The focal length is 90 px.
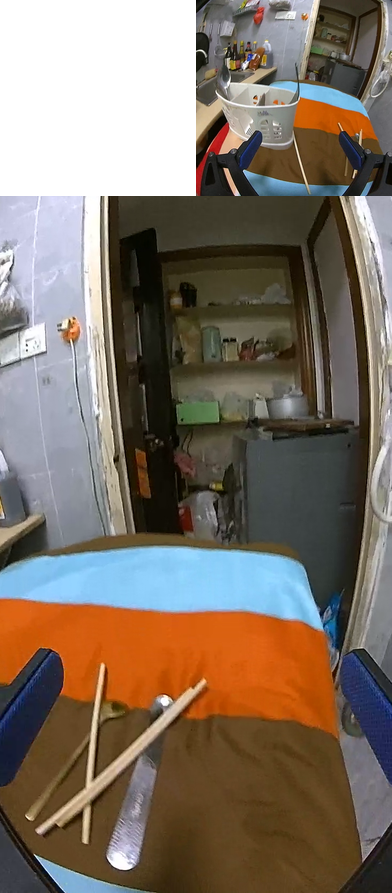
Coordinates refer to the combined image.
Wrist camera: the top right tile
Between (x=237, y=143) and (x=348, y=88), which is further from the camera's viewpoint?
(x=348, y=88)

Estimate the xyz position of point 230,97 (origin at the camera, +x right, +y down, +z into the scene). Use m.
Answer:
(-0.159, -0.004, 0.196)

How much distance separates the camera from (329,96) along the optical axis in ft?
1.401

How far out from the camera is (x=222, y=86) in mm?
164

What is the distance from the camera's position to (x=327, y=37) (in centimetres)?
158.6

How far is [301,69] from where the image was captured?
79.3cm

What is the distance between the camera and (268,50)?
2.189ft

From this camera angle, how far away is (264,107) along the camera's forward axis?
5.10 inches

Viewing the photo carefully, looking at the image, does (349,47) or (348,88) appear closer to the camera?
(348,88)

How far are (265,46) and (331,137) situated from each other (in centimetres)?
77.2

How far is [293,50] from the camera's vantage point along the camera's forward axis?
0.717m

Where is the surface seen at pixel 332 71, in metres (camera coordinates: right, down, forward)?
(0.489, -0.344, 1.088)

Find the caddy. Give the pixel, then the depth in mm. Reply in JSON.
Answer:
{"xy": [266, 111], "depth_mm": 134}

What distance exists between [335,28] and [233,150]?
92.18 inches

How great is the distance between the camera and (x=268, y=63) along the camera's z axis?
0.718 m

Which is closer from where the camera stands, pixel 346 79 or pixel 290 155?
pixel 290 155

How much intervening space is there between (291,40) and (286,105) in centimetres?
73.0

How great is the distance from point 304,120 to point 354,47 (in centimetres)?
193.8
